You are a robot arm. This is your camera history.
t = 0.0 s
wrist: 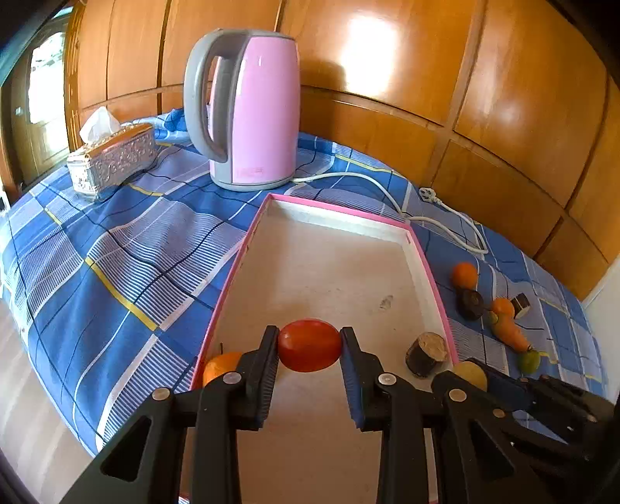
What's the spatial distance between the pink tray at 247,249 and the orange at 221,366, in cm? It comes to 12.0cm.
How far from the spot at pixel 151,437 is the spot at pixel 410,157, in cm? Roughly 52.9cm.
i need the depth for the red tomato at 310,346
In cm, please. Its depth is about 10.2cm.
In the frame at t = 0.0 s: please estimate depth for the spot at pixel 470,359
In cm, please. 12.1cm from the camera.
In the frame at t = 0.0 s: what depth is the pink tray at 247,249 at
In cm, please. Approximately 21.5cm.
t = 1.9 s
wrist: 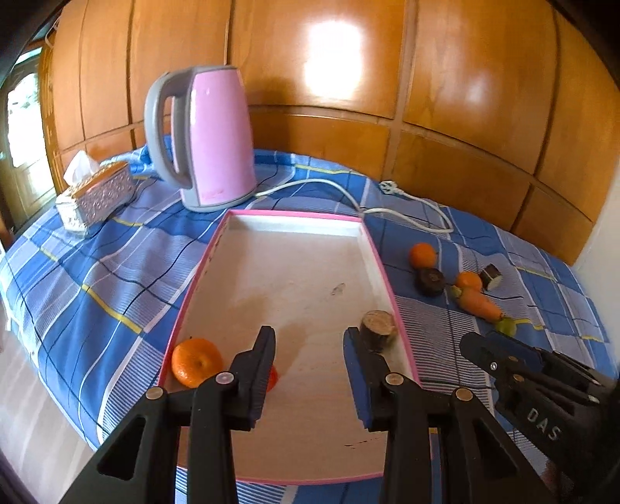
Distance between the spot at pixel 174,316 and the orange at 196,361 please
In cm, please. Approximately 8.7cm.
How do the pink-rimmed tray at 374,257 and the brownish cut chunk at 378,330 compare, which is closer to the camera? Pretty sure it's the brownish cut chunk.
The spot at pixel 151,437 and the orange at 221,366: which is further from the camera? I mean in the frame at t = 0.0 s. That's the orange at 221,366.
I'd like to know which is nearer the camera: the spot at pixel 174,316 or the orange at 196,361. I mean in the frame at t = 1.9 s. The orange at 196,361 is closest.
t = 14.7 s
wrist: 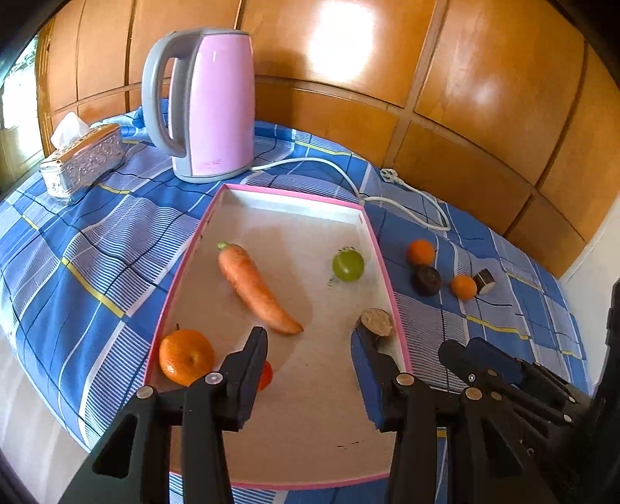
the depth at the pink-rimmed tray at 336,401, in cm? It's 16.2cm away.
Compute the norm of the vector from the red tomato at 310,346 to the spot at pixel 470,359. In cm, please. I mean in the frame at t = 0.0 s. Somewhere around 10.9cm.
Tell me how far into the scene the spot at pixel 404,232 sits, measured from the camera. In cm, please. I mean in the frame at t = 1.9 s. The camera is 33.6cm from the spot at pixel 404,232.
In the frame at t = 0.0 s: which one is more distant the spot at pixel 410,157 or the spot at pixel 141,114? It's the spot at pixel 141,114.
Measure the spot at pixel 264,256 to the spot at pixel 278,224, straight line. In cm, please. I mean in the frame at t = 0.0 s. Estimated: 5.8cm.
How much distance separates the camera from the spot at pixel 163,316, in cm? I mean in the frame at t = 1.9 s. Estimated at 20.5cm.
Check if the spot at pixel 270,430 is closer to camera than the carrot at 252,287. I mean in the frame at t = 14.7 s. Yes.
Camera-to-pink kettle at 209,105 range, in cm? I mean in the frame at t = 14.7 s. 23.9cm or so.
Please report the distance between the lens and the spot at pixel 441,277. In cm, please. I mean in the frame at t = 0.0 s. Approximately 27.6cm.
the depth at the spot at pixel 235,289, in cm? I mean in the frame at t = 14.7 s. Roughly 19.2cm from the viewpoint.
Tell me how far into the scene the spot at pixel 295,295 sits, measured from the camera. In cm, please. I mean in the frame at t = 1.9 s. 24.3cm.
